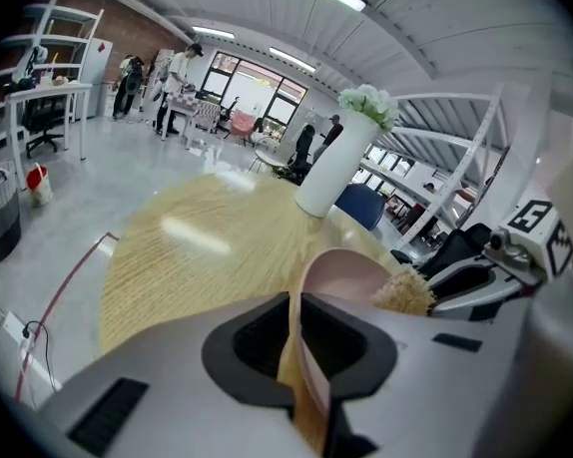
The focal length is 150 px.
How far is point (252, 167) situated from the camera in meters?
2.857

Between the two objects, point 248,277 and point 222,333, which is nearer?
point 222,333

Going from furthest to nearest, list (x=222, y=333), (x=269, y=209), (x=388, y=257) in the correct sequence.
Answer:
(x=388, y=257)
(x=269, y=209)
(x=222, y=333)

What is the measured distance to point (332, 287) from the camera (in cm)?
16.5

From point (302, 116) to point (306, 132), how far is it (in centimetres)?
289.1

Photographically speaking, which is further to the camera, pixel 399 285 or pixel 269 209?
pixel 269 209

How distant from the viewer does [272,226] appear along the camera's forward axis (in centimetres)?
24.3

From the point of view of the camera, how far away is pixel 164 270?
4.53 inches

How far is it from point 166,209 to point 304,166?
264.0 cm

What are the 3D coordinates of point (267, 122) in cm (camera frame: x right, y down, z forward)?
(-70.1, -360.4, 440.7)

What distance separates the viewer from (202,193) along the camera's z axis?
0.218 meters

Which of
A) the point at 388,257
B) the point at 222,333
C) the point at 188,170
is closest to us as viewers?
the point at 222,333

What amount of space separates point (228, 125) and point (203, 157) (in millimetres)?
2942

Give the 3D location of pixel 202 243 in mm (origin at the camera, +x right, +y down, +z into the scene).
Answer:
(-93, 17, 157)

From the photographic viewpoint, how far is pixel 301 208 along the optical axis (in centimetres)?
34.1

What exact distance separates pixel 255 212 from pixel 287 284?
0.436ft

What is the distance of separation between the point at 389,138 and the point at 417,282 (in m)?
1.982

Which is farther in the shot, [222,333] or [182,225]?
[182,225]

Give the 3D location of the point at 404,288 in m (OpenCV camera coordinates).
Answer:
(0.110, 0.059, 0.115)

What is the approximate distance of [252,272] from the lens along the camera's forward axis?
0.161 m

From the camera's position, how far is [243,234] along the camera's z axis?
19.7 centimetres

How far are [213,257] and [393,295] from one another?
185 millimetres

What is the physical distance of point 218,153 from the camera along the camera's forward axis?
8.615 feet
